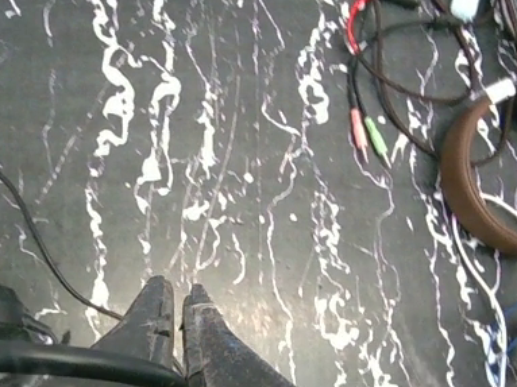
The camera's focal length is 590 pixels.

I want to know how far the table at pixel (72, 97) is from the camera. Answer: Around 0.465 m
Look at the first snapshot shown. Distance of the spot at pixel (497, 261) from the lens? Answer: Around 0.524 m
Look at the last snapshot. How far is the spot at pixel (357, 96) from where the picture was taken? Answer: Around 0.534 m
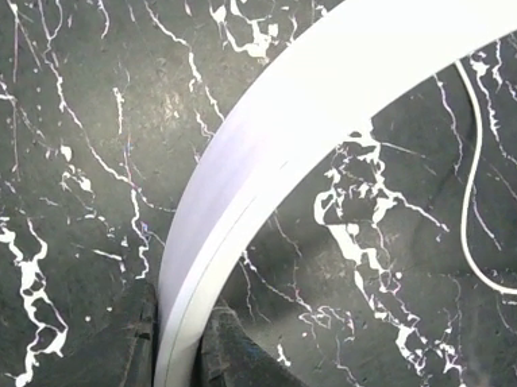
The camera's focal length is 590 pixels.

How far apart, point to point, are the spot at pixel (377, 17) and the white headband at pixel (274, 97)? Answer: Around 0.019 m
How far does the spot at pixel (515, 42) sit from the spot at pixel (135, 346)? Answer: Around 0.379 m
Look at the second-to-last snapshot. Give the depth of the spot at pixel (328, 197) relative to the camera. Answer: Around 0.499 m
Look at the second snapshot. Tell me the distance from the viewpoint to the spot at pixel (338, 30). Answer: Around 0.092 m
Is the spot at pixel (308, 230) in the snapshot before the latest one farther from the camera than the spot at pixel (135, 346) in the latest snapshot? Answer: Yep
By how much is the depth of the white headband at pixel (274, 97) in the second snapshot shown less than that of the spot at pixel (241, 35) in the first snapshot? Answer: 0.429 m
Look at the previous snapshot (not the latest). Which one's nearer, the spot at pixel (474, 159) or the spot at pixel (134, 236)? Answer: The spot at pixel (134, 236)
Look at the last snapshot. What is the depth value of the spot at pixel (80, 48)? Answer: Around 0.341 m
